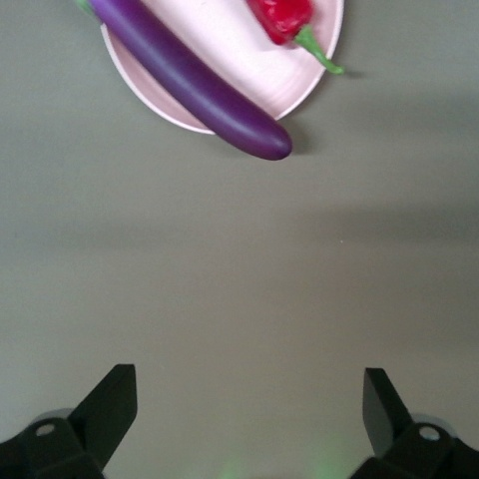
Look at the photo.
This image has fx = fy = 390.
From the wrist camera view, how far is the purple eggplant seen at (208, 97) from the fingertips (millimetres)? -> 226
Give the fingertip-relative position of the pale pink plate seen at (276, 75), gripper frame. I need it in millimetres. Positive means left and up and forward. -> (-12, +193, +190)
What up/down adjustment of the end effector, in its own frame, centers it on the red chili pepper seen at (285, 19) (millimetres)? Count up as positive. -> +220
If I wanted my jaws lined up with the red chili pepper seen at (285, 19), how far would I slide sideways (millimetres)? Use signs: + is left. -> -19
